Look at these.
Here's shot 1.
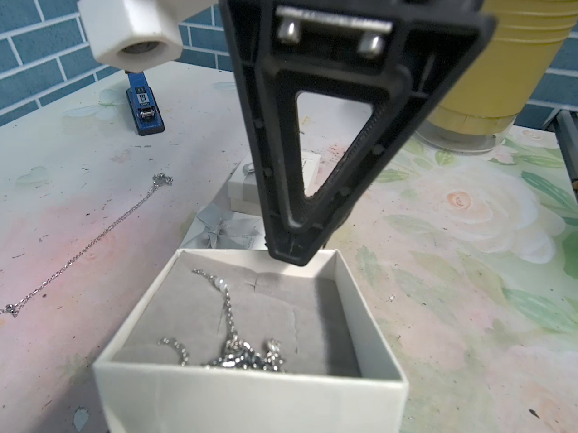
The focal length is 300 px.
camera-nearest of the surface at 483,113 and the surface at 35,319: The surface at 35,319.
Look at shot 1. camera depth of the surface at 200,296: 10.4 centimeters.
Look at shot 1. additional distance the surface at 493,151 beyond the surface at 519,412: 23.0 centimeters.
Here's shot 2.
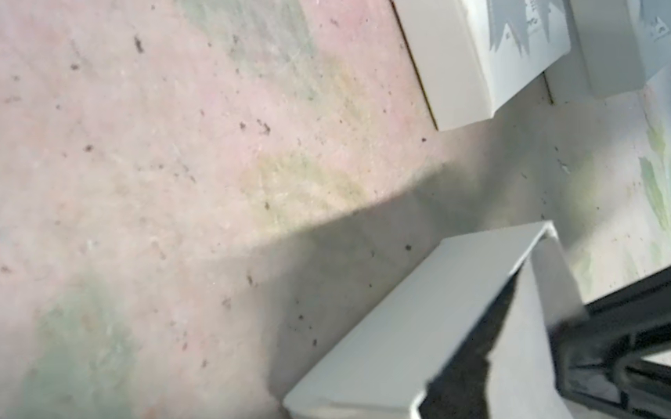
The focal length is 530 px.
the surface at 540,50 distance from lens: 16.8 centimeters.
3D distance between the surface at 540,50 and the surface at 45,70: 14.3 centimeters.
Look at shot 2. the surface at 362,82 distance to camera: 13.5 centimeters.
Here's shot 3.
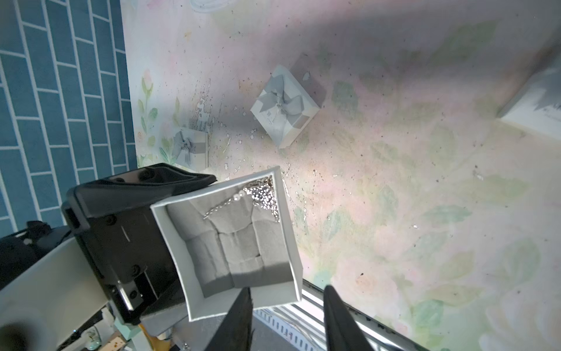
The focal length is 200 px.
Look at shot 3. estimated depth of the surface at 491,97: 18.9 centimeters.
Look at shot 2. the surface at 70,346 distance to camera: 7.8 centimeters.
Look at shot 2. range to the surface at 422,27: 14.6 centimeters.
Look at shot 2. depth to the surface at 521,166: 19.3 centimeters.
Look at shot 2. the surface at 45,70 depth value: 8.1 centimeters.
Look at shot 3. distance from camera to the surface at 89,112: 54.3 centimeters.
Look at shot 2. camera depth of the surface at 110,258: 8.4 centimeters.
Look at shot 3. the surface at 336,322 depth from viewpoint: 7.2 centimeters.
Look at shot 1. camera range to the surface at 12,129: 39.1 centimeters.
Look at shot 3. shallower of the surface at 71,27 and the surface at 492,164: The surface at 492,164.
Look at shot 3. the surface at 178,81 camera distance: 44.4 centimeters.
